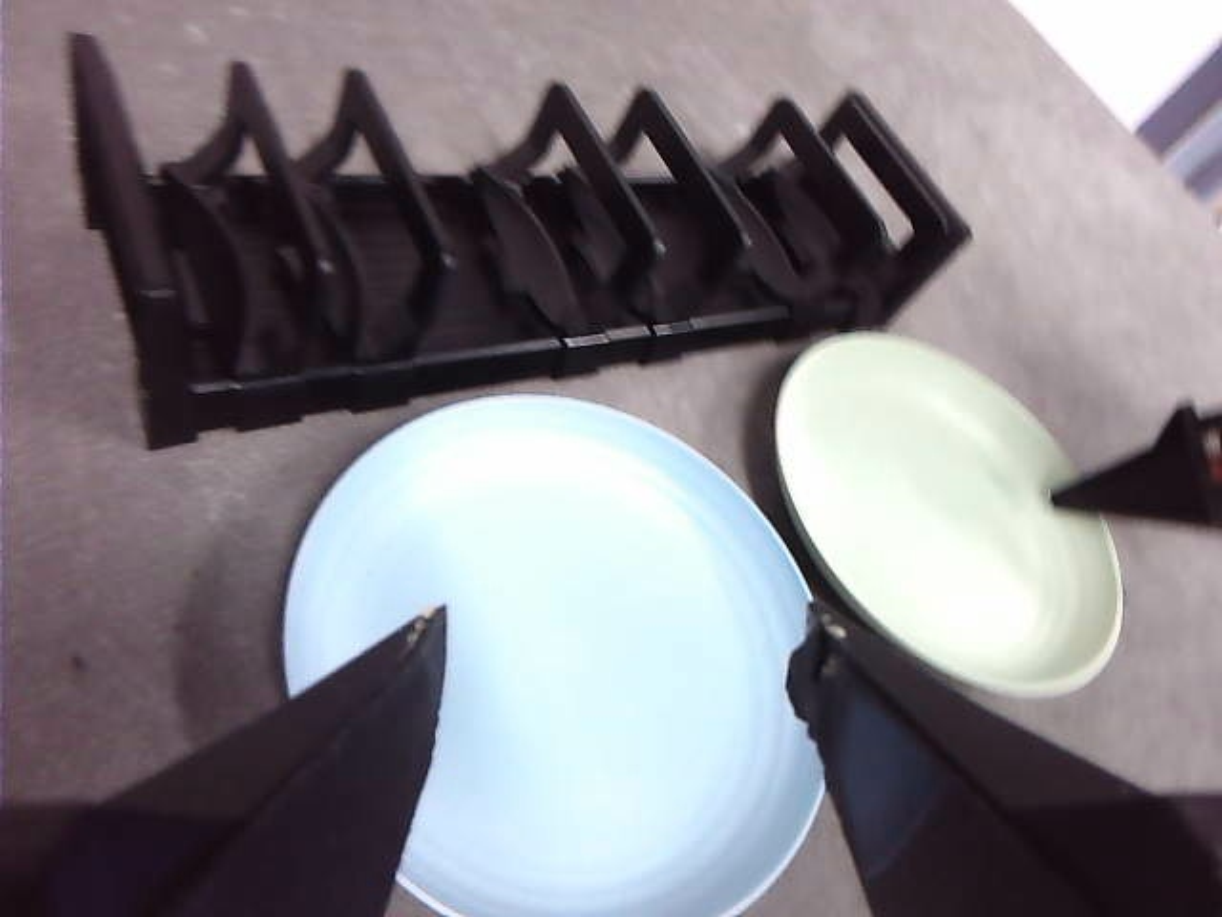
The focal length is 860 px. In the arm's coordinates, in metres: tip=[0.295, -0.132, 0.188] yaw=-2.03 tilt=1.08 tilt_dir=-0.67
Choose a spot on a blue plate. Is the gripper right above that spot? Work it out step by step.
Blue plate: pixel (625, 765)
Spot straight below the gripper: (423, 887)
Error right in the image: about 0.068 m
Error up in the image: about 0.048 m
Image right, in the arm's axes = (cos(yaw), sin(yaw)) = (cos(-2.03), sin(-2.03)) = (-0.443, -0.896)
Image up, in the arm's axes = (-sin(yaw), cos(yaw)) = (0.896, -0.443)
Move = error right * image right + error up * image up = 0.068 * (-0.443, -0.896) + 0.048 * (0.896, -0.443) = (0.013, -0.082) m
New position = tip + move = (0.295, -0.132) + (0.013, -0.082) = (0.308, -0.214) m
Distance to move = sqrt(0.013^2 + (-0.082)^2) = 0.083 m
Lined up (within 0.02 m)? 0.083 >= 0.02, so no
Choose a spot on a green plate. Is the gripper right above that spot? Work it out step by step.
Green plate: pixel (919, 472)
Spot straight below the gripper: (423, 887)
Error right in the image: about 0.234 m
Error up in the image: about 0.223 m
Image right, in the arm's axes = (cos(yaw), sin(yaw)) = (cos(-2.03), sin(-2.03)) = (-0.443, -0.896)
Image up, in the arm's axes = (-sin(yaw), cos(yaw)) = (0.896, -0.443)
Move = error right * image right + error up * image up = 0.234 * (-0.443, -0.896) + 0.223 * (0.896, -0.443) = (0.096, -0.308) m
New position = tip + move = (0.295, -0.132) + (0.096, -0.308) = (0.391, -0.440) m
Distance to move = sqrt(0.096^2 + (-0.308)^2) = 0.323 m
Lined up (within 0.02 m)? 0.323 >= 0.02, so no
